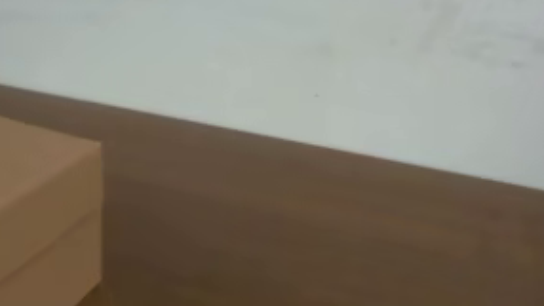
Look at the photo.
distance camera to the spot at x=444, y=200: 57.3 centimetres
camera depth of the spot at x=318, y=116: 63.7 centimetres
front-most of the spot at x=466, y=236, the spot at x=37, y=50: The spot at x=466, y=236
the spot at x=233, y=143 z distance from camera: 62.6 centimetres
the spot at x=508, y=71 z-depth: 59.0 centimetres
